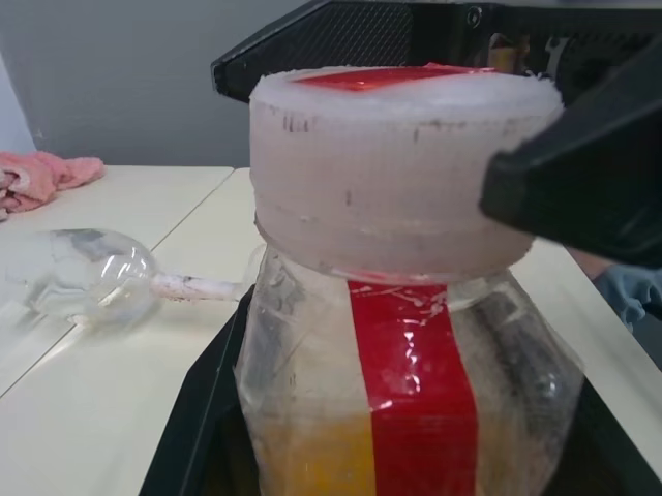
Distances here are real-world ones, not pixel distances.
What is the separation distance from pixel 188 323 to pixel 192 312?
0.045 ft

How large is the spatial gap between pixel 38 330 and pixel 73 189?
14.31 inches

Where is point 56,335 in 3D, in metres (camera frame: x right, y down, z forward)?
(-0.202, 0.063, 0.297)

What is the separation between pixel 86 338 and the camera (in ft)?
0.96

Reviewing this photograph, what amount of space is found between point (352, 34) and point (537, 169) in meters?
0.07

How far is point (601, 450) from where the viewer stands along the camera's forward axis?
5.7 centimetres

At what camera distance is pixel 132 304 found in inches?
11.95

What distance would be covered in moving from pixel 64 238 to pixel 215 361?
0.29 meters

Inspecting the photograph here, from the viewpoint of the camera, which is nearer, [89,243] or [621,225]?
[621,225]

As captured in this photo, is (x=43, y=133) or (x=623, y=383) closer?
(x=623, y=383)

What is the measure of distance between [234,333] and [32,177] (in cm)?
61.1

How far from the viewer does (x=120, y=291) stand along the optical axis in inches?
11.53

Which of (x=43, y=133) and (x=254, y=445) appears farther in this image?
(x=43, y=133)

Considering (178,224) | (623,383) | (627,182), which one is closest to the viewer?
(627,182)

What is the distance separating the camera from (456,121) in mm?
60

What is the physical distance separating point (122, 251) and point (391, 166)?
281 mm

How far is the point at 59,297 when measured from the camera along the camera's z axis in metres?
0.30

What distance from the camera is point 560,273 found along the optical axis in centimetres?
35.4

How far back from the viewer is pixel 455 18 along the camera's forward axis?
10.8 cm

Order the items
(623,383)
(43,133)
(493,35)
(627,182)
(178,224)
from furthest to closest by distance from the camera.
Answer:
1. (43,133)
2. (178,224)
3. (623,383)
4. (493,35)
5. (627,182)

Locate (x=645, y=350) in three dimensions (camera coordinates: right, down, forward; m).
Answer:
(0.211, 0.068, 0.272)

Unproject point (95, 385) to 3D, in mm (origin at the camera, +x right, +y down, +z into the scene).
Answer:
(-148, 86, 255)

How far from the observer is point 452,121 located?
60 millimetres
